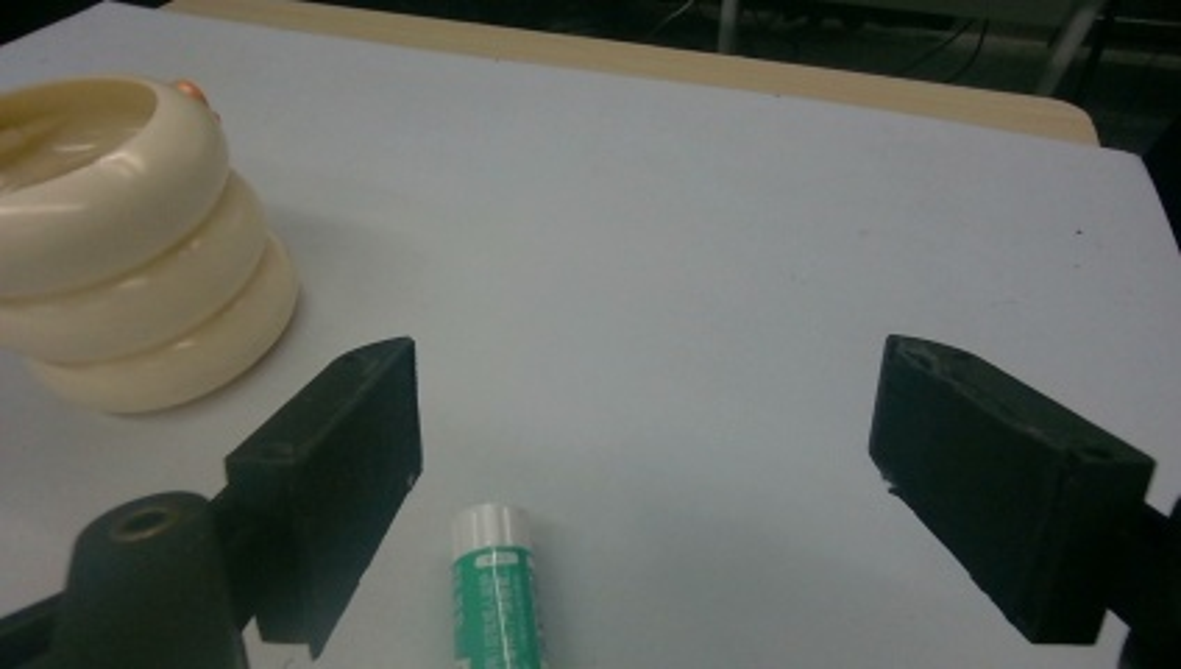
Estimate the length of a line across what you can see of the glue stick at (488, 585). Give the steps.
Physical size ≈ 2.3 cm
Edge pixels: (452, 587), (533, 584)
Size in the image = sqrt((533 - 452)^2 + (587 - 584)^2) = 81 px
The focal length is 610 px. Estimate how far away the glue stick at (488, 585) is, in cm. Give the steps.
Depth = focal length * physical size / size in the image = 610 * 2.3 / 81 = 17.3 cm
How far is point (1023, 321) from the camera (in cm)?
25.7
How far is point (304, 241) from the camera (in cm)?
31.0
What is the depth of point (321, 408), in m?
0.071
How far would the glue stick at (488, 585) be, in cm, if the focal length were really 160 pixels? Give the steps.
Depth = focal length * physical size / size in the image = 160 * 2.3 / 81 = 4.5 cm
